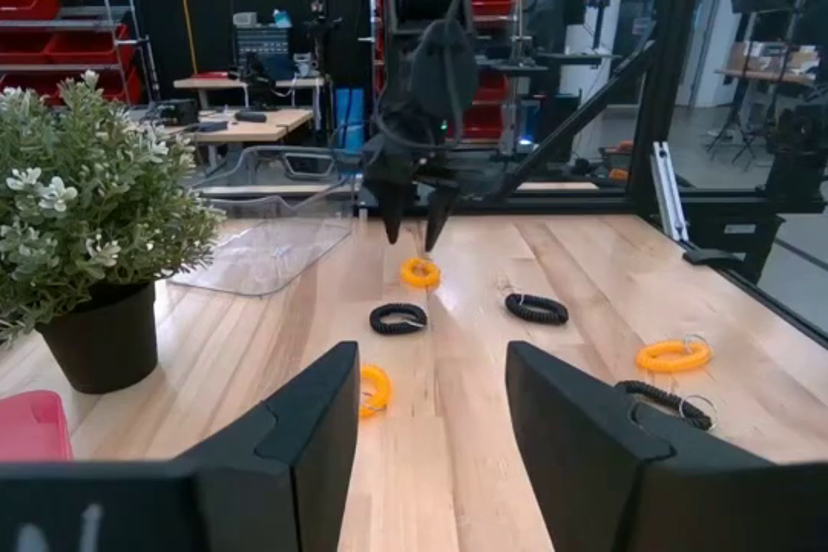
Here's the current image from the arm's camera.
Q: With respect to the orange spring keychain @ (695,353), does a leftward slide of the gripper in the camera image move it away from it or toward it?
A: away from it
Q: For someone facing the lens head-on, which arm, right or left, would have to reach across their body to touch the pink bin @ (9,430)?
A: left
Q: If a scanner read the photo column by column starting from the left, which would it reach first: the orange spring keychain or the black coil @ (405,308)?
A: the black coil
